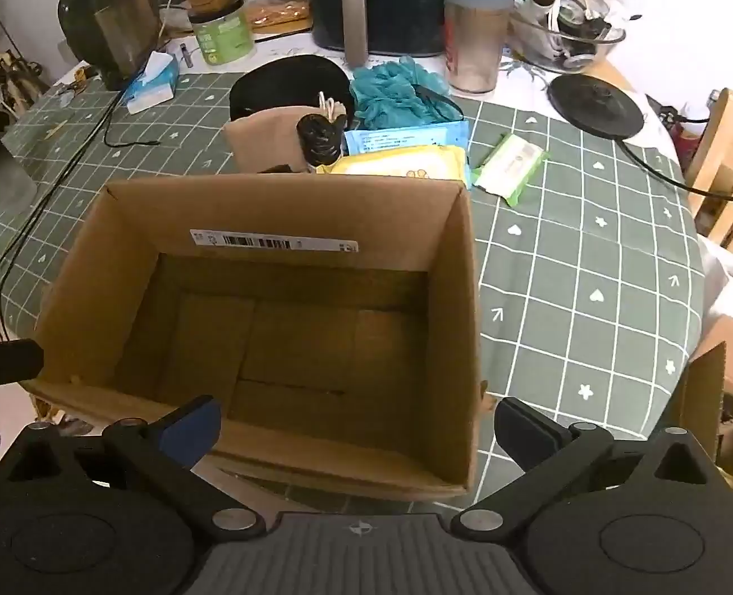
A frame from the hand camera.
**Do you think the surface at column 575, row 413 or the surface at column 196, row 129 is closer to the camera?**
the surface at column 575, row 413

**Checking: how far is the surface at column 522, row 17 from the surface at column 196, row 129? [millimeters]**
473 millimeters

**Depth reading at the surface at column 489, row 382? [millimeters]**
329 millimeters

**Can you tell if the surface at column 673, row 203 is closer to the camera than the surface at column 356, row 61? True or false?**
true

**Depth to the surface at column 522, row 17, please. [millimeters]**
441 millimeters

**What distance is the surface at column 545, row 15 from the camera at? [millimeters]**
424 millimeters

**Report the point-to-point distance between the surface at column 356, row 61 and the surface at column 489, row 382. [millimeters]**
448 millimeters

